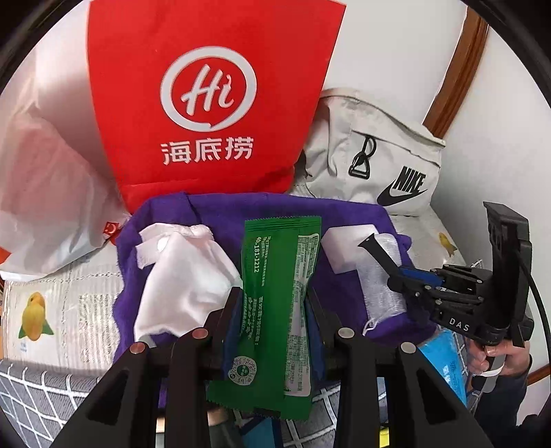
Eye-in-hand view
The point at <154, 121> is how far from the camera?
Depth: 15.1cm.

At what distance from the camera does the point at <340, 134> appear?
Around 25.5cm.

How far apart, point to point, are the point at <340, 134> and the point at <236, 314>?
Around 26.5cm.

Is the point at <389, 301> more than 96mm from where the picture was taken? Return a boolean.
True

